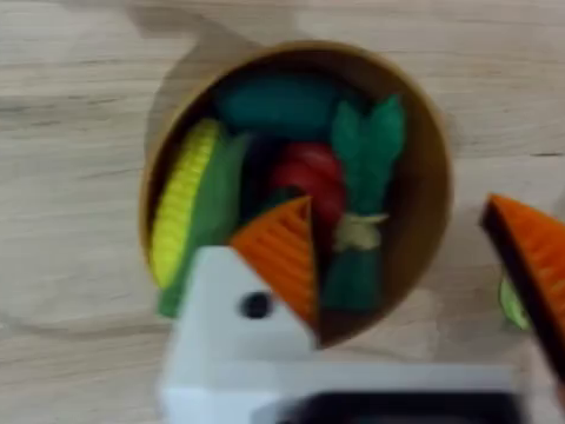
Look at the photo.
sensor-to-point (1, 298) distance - 25.5 centimetres.
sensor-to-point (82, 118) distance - 24.4 centimetres.
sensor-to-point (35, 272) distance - 25.7 centimetres.
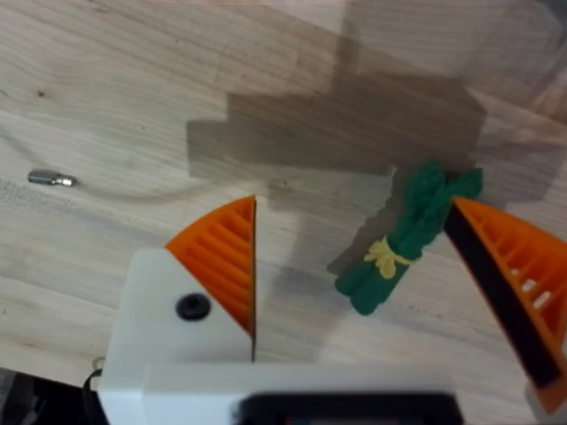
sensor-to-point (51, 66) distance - 17.6 centimetres.
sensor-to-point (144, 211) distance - 21.3 centimetres.
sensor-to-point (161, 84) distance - 17.9 centimetres.
